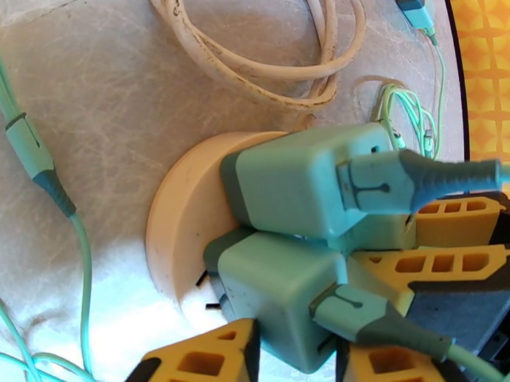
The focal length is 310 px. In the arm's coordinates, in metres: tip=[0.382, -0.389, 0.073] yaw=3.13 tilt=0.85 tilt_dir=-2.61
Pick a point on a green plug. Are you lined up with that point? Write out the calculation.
Green plug: pixel (276, 296)
Going straight down, the gripper lands at: (297, 322)
Offset right in the image ≈ -0.014 m
Offset up in the image ≈ 0.018 m
Image right, in the arm's axes = (cos(yaw), sin(yaw)) = (cos(3.13), sin(3.13)) = (-1.000, 0.012)
Image up, in the arm's axes = (-sin(yaw), cos(yaw)) = (-0.012, -1.000)
Move = offset right · image right + offset up · image up = -0.014 · (-1.000, 0.012) + 0.018 · (-0.012, -1.000) = (0.014, -0.018) m
Goal = tip + move = (0.382, -0.389) + (0.014, -0.018) = (0.396, -0.407) m
Length of the move = √(0.014² + (-0.018)²) = 0.023 m
Lined up (within 0.02 m)? 0.023 ≥ 0.02, so no
